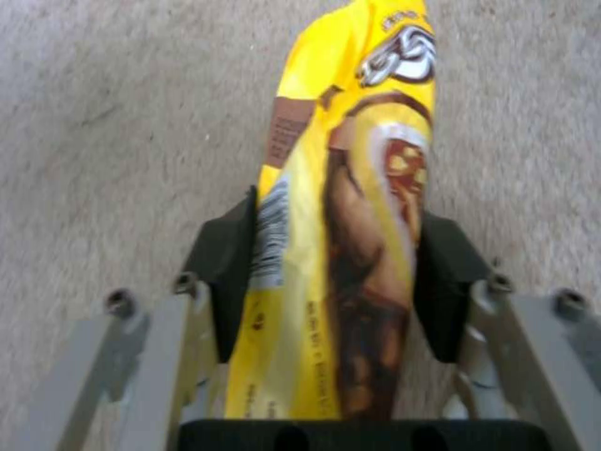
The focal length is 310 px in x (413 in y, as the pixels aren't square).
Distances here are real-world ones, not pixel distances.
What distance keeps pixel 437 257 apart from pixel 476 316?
0.018 m

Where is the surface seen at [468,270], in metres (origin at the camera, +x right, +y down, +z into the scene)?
(0.049, 0.010, 0.089)

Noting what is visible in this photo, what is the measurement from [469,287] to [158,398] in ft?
0.264

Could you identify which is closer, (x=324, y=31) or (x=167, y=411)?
(x=167, y=411)

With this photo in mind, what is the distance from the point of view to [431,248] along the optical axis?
3.86 inches

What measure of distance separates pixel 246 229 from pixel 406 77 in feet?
0.228

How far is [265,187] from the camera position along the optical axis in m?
0.121

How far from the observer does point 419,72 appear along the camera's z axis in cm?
10.9

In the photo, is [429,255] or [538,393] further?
[429,255]

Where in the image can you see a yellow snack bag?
(350, 188)

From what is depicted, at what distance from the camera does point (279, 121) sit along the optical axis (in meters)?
0.125

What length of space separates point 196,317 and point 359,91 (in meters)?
0.080

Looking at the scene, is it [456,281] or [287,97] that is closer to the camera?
[456,281]

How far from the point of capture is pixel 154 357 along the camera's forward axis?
63 mm

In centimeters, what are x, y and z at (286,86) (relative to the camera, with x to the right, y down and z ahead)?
(-0.6, -4.4, 12.9)

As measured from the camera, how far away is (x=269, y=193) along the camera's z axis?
11.8 centimetres

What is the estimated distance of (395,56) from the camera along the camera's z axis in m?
0.112

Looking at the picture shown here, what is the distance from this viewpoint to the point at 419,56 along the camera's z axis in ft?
0.362
